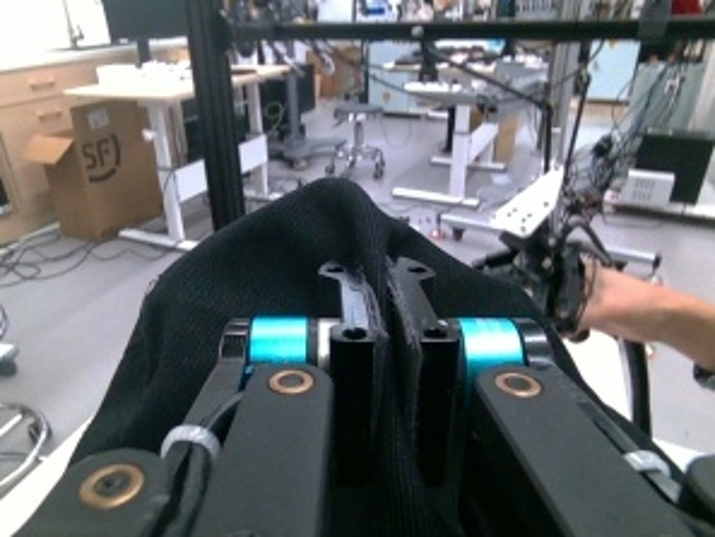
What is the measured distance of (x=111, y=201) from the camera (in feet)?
8.484

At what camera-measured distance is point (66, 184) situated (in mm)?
2489

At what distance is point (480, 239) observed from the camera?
8.487 ft

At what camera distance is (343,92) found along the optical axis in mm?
5072

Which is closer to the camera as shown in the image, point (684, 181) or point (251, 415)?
point (251, 415)

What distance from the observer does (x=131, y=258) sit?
2.395 m

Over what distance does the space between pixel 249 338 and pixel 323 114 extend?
192.26 inches

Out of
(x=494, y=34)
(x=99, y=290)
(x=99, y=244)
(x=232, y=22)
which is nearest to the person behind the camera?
(x=494, y=34)

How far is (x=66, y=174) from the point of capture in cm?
245.9

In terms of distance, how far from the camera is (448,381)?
0.272 feet

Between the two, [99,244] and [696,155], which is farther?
[696,155]

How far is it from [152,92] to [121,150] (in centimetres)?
57.2

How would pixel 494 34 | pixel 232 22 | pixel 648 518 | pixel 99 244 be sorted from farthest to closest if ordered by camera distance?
1. pixel 99 244
2. pixel 232 22
3. pixel 494 34
4. pixel 648 518

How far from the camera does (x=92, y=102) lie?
2.382 m

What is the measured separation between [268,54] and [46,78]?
1.482 meters

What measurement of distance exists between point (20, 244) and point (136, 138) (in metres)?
0.801

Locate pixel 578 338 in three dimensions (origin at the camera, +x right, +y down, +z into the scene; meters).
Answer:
(0.222, 0.070, 0.541)

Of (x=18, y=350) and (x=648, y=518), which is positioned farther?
(x=18, y=350)

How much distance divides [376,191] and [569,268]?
281.1 centimetres

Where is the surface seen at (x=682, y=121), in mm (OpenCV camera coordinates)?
(1768, -802, 2978)

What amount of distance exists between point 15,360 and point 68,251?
2.962ft

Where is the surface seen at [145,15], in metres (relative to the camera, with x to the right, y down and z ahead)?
(-1.211, -1.443, 2.902)

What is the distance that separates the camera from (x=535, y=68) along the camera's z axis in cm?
214.9
